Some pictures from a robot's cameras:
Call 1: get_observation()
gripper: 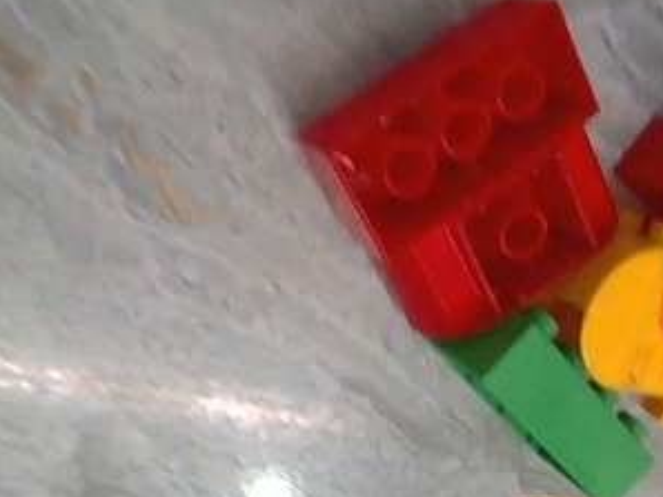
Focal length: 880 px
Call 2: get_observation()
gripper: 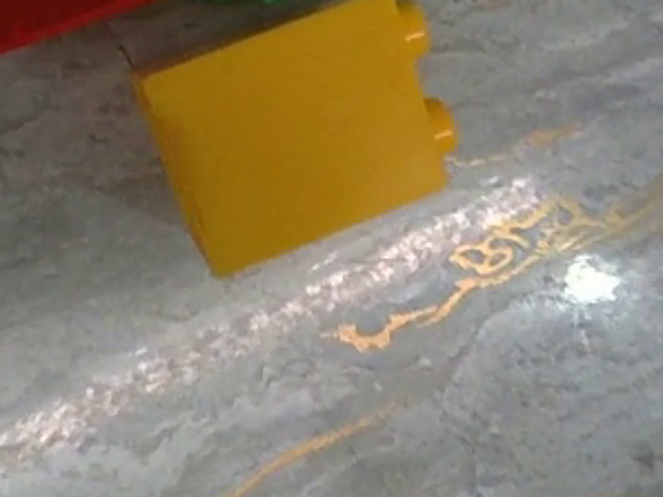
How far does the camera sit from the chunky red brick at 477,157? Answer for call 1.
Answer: 0.207 meters
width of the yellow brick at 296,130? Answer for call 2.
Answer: 0.040 meters
